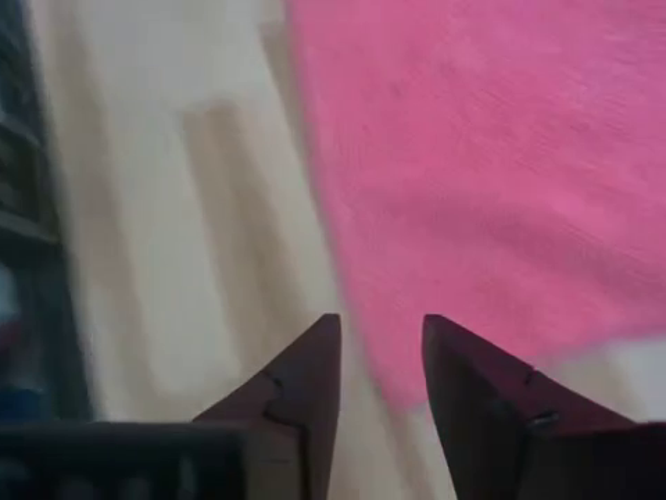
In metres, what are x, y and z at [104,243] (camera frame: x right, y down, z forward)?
(-0.090, -0.002, 0.178)

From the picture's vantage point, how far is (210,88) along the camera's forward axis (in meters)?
0.190

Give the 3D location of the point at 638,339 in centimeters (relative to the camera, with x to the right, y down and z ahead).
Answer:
(10.8, 3.2, 15.6)

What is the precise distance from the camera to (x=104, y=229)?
179 mm

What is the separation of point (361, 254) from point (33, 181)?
0.404ft

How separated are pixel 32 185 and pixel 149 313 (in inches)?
2.44

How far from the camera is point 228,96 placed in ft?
0.618

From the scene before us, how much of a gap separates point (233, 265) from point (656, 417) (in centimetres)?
15.8

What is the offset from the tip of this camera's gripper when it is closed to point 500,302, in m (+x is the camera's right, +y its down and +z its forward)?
(0.049, 0.000, 0.053)

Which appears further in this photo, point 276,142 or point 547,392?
point 276,142

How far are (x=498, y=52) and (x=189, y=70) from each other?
0.131m

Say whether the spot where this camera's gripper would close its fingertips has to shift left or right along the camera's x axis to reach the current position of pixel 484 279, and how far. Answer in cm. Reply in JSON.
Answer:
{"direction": "right", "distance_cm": 4.4}

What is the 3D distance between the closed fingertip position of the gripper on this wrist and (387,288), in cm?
5.8

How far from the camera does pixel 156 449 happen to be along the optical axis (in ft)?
0.115

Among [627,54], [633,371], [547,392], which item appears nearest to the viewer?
[547,392]

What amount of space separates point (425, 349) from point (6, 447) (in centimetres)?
8.0

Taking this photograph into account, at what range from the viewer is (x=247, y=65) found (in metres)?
0.191

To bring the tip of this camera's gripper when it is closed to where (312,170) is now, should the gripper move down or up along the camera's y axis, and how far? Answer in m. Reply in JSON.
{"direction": "up", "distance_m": 0.051}

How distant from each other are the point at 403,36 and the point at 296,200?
0.084 meters

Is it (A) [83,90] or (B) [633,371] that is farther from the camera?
(A) [83,90]

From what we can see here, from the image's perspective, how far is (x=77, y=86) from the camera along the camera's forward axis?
0.639 feet

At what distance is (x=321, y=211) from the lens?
0.174m

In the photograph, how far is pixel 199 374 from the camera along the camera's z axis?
164 millimetres

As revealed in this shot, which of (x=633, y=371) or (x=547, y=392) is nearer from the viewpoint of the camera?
(x=547, y=392)

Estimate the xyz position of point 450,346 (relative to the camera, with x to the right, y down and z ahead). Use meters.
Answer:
(0.022, 0.018, 0.084)

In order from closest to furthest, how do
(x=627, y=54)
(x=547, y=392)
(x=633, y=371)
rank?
(x=547, y=392) < (x=633, y=371) < (x=627, y=54)

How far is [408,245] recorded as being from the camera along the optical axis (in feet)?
0.555
